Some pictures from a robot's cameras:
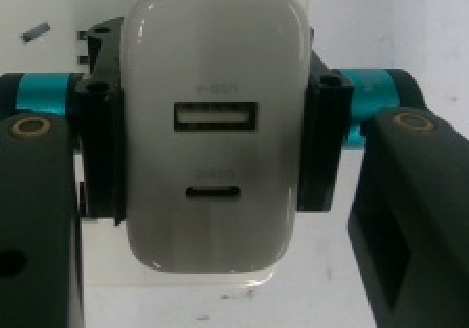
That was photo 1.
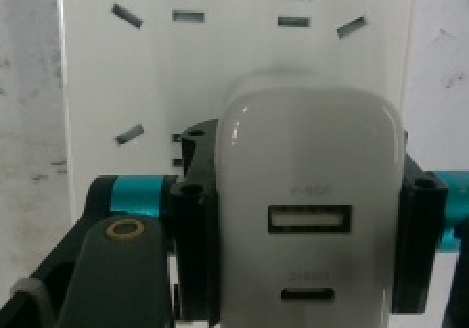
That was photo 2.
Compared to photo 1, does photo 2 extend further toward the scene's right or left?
left
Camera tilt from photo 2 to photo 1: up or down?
down
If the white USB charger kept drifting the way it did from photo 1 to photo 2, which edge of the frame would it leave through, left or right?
right
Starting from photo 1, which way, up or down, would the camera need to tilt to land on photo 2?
up
